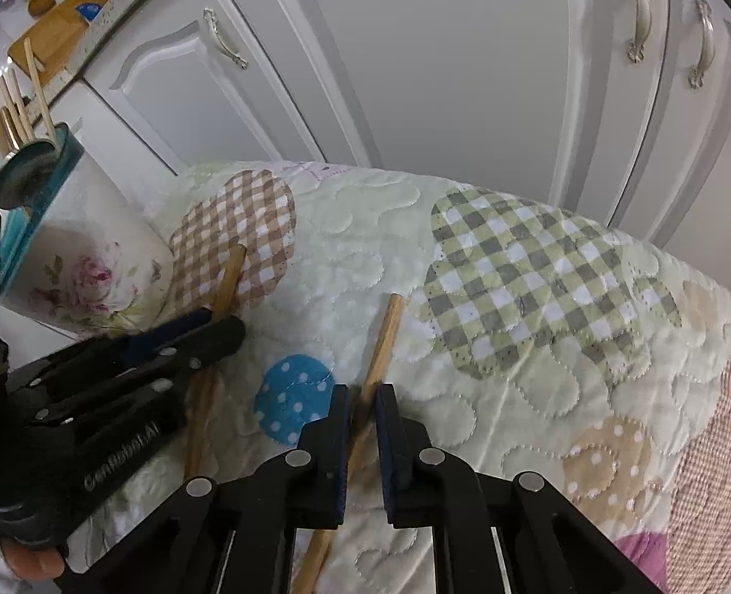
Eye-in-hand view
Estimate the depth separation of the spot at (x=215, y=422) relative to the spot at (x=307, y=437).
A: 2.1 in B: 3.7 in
A
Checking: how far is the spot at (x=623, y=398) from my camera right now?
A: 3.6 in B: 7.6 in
A
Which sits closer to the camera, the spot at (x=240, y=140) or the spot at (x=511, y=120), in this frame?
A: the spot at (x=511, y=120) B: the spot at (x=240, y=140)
A
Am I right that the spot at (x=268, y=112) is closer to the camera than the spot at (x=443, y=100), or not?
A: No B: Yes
A
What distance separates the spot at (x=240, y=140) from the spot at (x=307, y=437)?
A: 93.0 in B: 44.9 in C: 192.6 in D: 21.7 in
D
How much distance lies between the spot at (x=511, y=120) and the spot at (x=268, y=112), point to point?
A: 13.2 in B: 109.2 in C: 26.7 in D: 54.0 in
A
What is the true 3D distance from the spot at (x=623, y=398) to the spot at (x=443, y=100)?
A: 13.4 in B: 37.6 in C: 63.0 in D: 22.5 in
A
